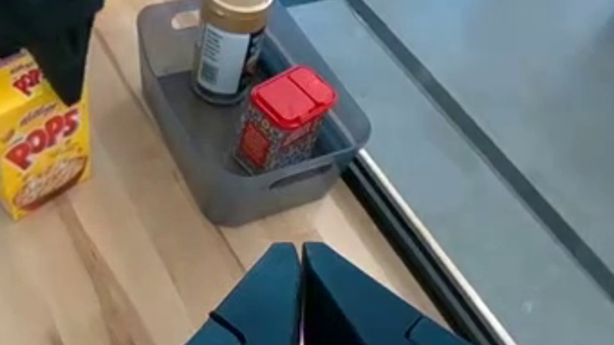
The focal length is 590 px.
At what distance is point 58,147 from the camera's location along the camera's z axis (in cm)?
40.9

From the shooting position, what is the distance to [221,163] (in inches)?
20.30

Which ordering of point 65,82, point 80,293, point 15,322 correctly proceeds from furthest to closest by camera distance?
point 80,293 → point 15,322 → point 65,82

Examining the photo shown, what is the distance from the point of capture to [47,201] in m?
0.449

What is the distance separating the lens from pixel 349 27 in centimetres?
212.9

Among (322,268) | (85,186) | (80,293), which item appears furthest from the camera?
(85,186)

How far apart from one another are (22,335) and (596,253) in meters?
1.744

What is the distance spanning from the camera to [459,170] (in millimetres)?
1841

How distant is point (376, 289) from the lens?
0.085 m

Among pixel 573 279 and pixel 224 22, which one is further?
pixel 573 279

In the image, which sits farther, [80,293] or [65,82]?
[80,293]

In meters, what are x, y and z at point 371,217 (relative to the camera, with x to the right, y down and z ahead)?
(0.055, 0.040, 0.526)

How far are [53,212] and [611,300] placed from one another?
5.411 feet

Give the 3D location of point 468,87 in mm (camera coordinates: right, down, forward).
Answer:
(554, -294, 2099)

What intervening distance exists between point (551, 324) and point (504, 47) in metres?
1.130

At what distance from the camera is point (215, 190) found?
0.446 metres

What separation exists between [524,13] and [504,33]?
0.670ft

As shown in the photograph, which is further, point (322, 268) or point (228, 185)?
point (228, 185)

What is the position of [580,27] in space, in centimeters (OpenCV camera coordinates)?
(112.0, -59.5, 252.4)

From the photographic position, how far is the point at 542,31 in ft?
7.986

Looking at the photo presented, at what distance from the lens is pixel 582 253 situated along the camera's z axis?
1768mm

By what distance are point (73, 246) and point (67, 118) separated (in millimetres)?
103

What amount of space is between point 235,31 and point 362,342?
441 mm
